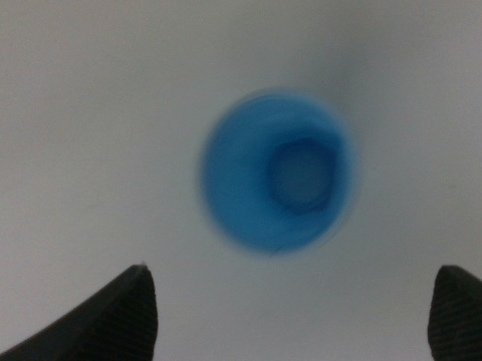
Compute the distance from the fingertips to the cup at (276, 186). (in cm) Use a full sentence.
The separation between the fingertips and the cup at (276, 186) measures 14.0 centimetres.
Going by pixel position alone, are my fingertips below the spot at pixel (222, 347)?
No.
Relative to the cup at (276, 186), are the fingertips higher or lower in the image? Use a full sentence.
The fingertips are lower in the image.
